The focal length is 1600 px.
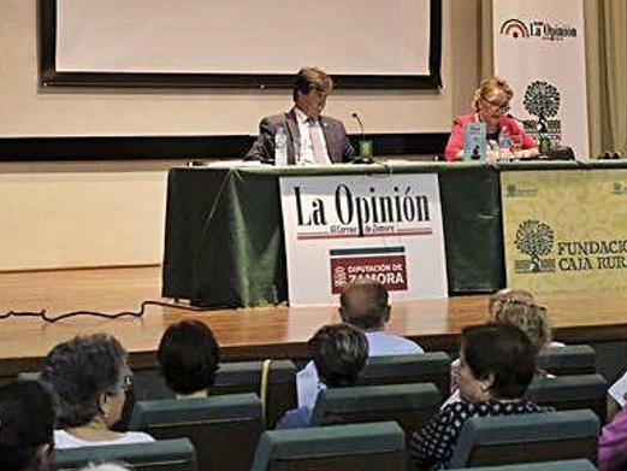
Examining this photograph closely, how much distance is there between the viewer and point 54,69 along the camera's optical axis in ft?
34.3

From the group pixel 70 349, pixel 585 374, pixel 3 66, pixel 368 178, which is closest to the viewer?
pixel 70 349

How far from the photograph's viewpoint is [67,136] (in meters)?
10.6

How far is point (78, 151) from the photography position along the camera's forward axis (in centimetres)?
1065

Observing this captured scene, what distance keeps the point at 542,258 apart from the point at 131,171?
12.0 feet

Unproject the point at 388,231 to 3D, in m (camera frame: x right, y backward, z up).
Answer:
(0.37, -7.83, 0.02)

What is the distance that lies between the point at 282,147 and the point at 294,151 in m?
0.20

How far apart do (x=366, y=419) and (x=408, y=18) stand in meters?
7.76

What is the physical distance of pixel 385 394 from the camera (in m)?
4.17

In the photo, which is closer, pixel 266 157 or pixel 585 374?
pixel 585 374

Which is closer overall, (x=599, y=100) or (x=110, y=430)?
(x=110, y=430)

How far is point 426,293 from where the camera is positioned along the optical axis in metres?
7.94

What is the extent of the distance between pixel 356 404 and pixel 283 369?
2.30ft

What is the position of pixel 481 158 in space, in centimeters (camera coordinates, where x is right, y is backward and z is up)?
(87, -826, 40)

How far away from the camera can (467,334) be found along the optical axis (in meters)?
4.01

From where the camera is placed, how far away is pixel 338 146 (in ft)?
27.7

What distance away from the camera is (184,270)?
26.4 ft

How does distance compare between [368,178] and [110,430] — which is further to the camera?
[368,178]

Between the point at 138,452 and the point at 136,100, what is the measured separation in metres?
7.68

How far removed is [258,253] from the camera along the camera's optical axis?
7.61 metres

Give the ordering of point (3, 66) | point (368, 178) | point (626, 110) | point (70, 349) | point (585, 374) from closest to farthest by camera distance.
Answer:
1. point (70, 349)
2. point (585, 374)
3. point (368, 178)
4. point (3, 66)
5. point (626, 110)

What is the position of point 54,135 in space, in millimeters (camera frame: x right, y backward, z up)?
(-1719, -10560, 664)

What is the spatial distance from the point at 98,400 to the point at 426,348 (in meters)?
3.11
